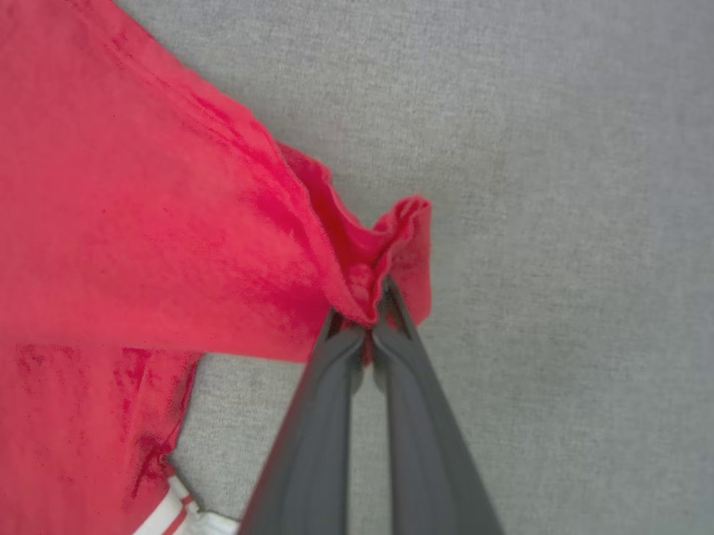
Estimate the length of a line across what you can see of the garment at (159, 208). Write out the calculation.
True size ≈ 20.8 cm
Edge pixels: (159, 45), (159, 503)
Size in the image = 503 − 45 = 458 px
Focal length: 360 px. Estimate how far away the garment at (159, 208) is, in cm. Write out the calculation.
Distance = focal length × true size / size in the image = 360 × 20.8 / 458 = 16.3 cm
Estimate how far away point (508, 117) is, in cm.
17.5
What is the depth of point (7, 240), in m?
0.155
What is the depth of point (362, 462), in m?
0.164
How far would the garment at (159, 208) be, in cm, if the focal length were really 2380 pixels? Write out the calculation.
Distance = focal length × true size / size in the image = 2380 × 20.8 / 458 = 108.1 cm
